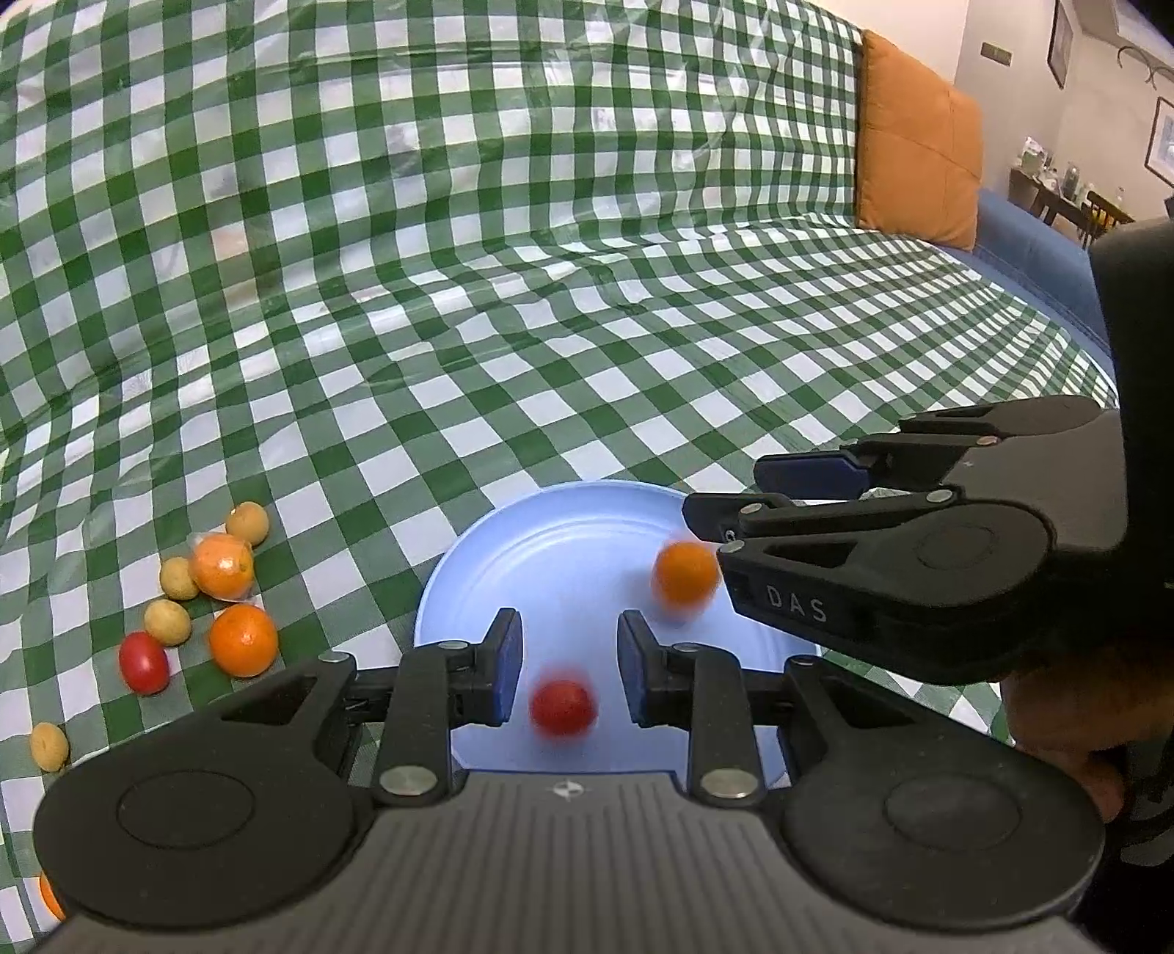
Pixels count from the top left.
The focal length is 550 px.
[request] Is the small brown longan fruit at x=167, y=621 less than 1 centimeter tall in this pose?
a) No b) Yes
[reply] a) No
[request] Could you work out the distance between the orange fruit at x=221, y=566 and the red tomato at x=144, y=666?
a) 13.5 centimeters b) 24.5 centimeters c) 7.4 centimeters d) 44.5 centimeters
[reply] c) 7.4 centimeters
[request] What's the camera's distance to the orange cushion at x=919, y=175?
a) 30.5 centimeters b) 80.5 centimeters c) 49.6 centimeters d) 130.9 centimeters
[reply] b) 80.5 centimeters
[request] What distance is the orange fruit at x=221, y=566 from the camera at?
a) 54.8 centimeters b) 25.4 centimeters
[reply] b) 25.4 centimeters
